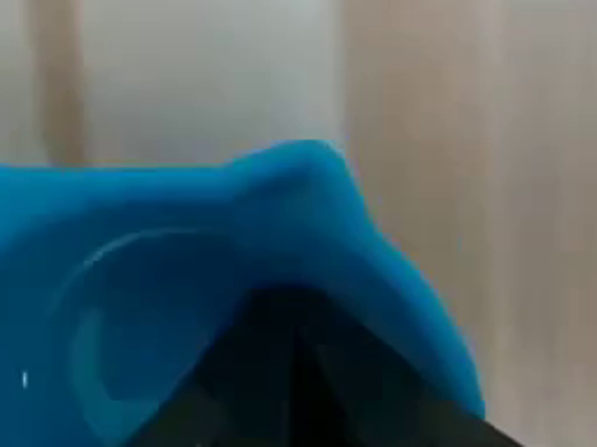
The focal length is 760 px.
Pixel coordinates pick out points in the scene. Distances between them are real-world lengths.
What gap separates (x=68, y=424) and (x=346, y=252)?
0.048 metres

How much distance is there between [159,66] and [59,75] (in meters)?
0.015

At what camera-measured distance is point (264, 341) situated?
86mm

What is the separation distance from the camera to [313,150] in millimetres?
105

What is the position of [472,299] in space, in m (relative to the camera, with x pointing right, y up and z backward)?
(0.024, -0.011, -0.112)

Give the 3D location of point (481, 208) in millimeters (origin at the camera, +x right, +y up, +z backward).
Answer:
(25, 2, -109)

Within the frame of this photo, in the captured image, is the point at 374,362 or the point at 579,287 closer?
the point at 374,362

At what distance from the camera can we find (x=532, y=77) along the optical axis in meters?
0.106

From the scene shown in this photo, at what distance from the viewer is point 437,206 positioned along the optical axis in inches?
4.31

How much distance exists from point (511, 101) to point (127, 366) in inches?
2.59

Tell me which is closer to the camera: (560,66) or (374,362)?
(374,362)

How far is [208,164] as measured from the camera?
0.109m

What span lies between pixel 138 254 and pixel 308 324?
1.16 inches

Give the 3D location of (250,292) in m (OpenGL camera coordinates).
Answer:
(-0.007, -0.009, -0.105)

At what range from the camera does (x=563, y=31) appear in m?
0.104

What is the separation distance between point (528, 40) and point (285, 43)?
0.106 feet

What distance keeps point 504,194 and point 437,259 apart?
13 mm

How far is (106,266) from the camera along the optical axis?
10.8 centimetres

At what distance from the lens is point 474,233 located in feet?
0.361

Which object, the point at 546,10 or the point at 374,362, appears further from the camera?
the point at 546,10

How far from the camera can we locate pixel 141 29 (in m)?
0.105
